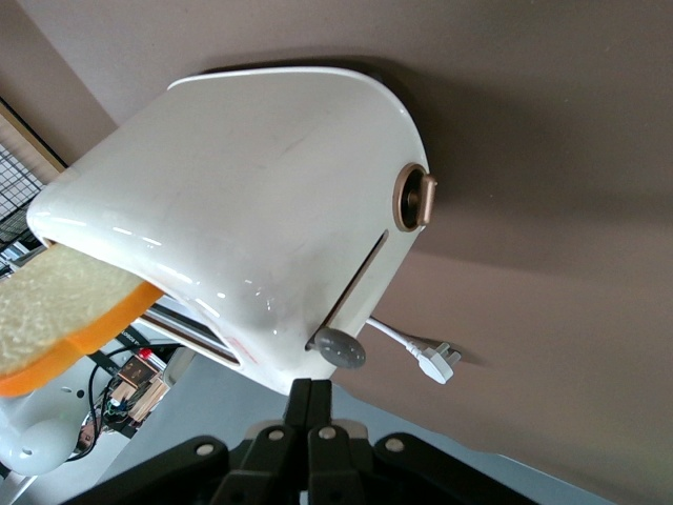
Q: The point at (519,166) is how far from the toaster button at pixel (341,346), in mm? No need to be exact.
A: 144 mm
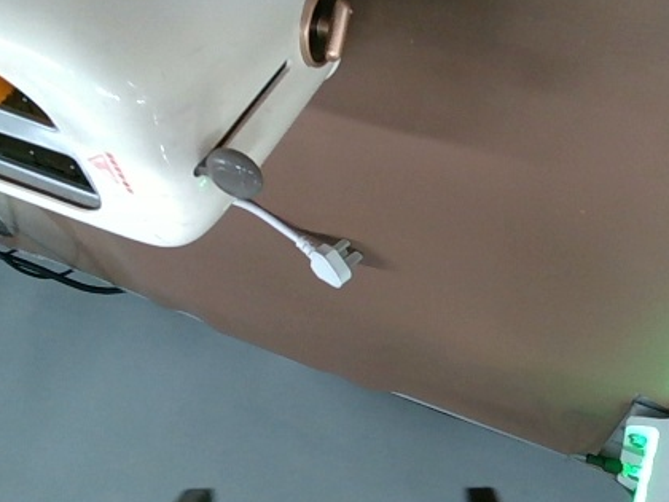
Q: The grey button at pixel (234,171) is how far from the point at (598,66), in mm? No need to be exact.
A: 184 mm
